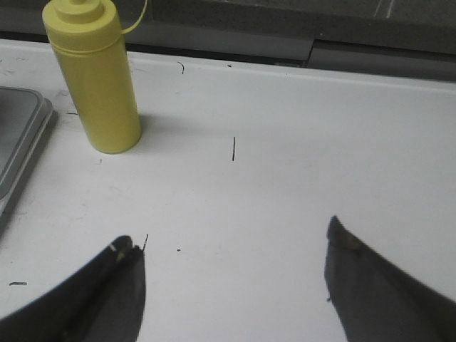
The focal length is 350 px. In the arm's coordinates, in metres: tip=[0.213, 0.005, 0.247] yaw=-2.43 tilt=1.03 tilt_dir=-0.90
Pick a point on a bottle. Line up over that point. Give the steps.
Bottle: pixel (84, 31)
Where the gripper would land: below the picture
Offset right in the picture ~ -0.113 m
Offset up in the picture ~ 0.211 m
Picture right, in the arm's axes = (cos(yaw), sin(yaw)) = (cos(-2.43), sin(-2.43)) = (-0.757, -0.653)
Picture up, in the arm's axes = (-sin(yaw), cos(yaw)) = (0.653, -0.757)
Move = offset right * picture right + offset up * picture up = -0.113 * (-0.757, -0.653) + 0.211 * (0.653, -0.757) = (0.223, -0.086) m
Goal = tip + move = (0.213, 0.005) + (0.223, -0.086) = (0.436, -0.081) m
Length of the move = sqrt(0.223**2 + (-0.086)**2) = 0.239 m
Lined up to begin with (within 0.02 m)? 0.239 >= 0.02, so no
